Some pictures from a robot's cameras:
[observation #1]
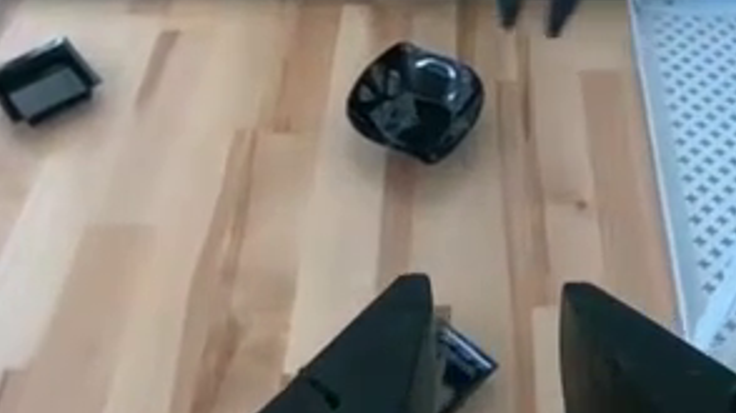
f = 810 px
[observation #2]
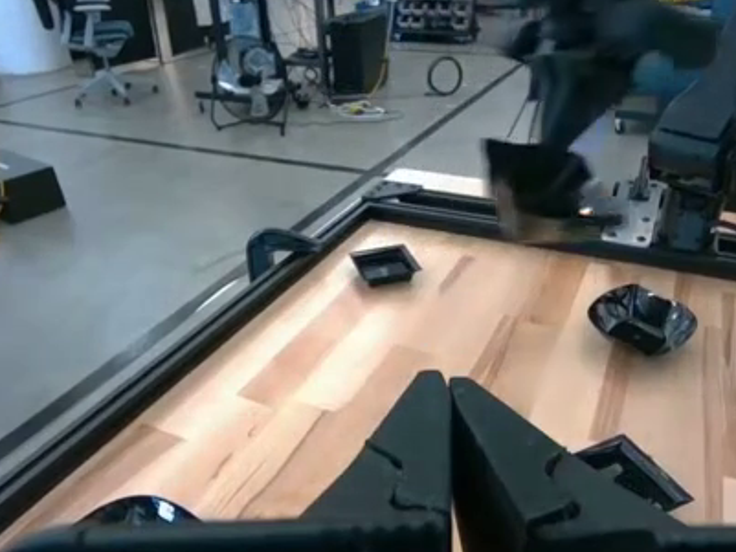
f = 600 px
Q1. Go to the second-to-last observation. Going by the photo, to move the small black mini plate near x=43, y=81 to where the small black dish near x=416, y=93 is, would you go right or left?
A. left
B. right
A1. B

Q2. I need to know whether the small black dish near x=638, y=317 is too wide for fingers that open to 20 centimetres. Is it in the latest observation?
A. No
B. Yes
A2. A

